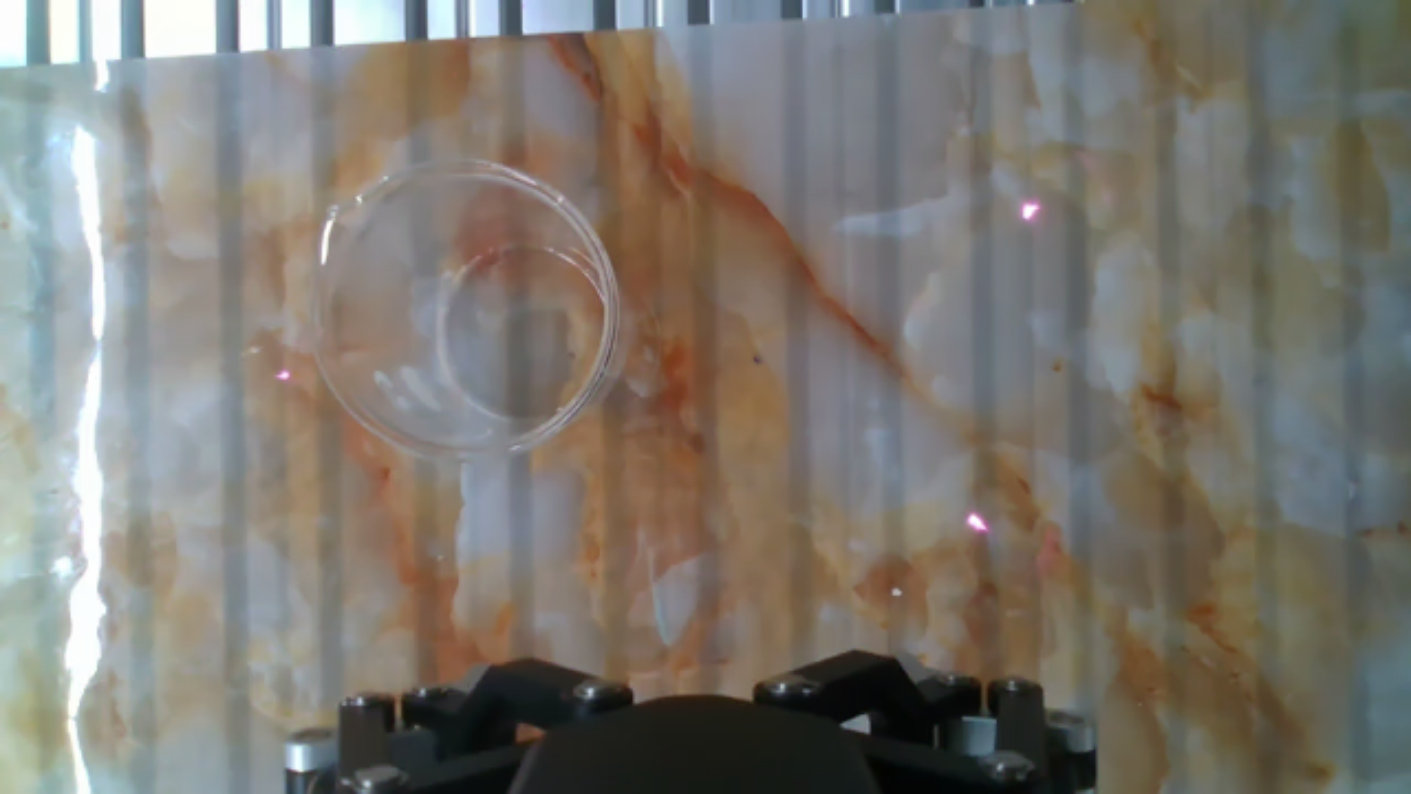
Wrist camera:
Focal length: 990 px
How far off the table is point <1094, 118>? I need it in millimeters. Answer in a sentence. Measured up from the table, point <1094, 118> is at 0 millimetres.
